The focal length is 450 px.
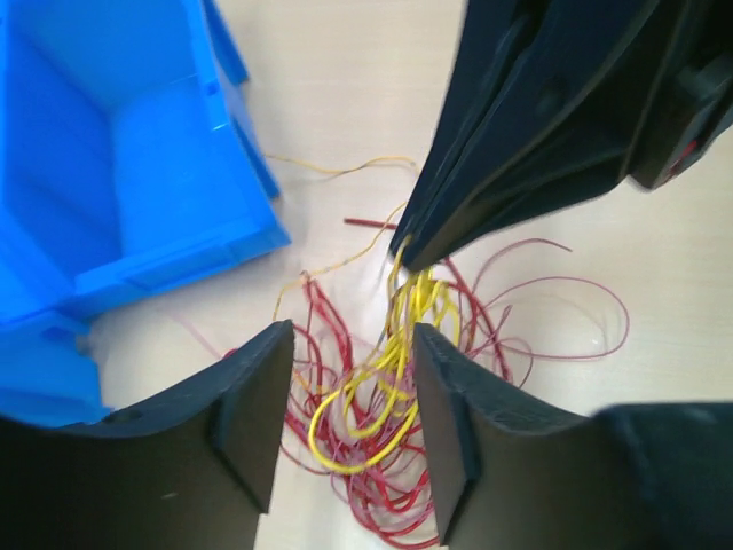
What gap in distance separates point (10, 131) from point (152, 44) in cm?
15.3

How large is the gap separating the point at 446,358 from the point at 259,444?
0.159 feet

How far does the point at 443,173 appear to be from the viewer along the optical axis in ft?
0.442

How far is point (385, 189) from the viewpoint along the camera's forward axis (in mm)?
351

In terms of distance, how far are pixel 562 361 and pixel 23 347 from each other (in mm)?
328

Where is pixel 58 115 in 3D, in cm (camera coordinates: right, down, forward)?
(-23.8, -12.7, 33.9)

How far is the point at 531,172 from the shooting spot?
0.132m

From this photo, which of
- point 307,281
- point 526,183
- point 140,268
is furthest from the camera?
point 307,281

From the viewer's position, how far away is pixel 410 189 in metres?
0.347

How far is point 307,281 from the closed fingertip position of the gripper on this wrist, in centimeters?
18.7

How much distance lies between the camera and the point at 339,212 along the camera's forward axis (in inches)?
13.73

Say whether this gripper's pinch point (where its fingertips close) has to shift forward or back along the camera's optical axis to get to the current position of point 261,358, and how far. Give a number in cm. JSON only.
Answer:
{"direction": "back", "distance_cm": 4.1}

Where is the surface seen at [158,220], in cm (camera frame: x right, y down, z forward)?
(-17.3, -5.0, 36.5)

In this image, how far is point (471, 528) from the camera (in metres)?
0.075

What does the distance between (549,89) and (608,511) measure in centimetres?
9.3

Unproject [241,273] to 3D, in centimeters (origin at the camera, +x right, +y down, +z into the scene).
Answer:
(-9.8, -0.6, 34.1)

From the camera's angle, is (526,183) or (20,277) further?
(20,277)

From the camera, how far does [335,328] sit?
314 millimetres

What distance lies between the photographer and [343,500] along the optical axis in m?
0.274

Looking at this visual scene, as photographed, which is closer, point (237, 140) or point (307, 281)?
point (237, 140)

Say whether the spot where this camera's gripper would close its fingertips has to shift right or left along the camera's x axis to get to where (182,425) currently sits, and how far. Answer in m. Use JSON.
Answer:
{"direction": "left", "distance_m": 0.023}

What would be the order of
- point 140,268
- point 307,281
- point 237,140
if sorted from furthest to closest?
point 307,281
point 140,268
point 237,140

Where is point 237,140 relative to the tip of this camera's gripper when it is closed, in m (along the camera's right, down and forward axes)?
(-0.070, -0.097, 0.107)

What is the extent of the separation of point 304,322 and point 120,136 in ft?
0.834

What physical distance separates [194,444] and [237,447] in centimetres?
2.3

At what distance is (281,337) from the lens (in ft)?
0.427

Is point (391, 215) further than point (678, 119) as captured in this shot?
Yes
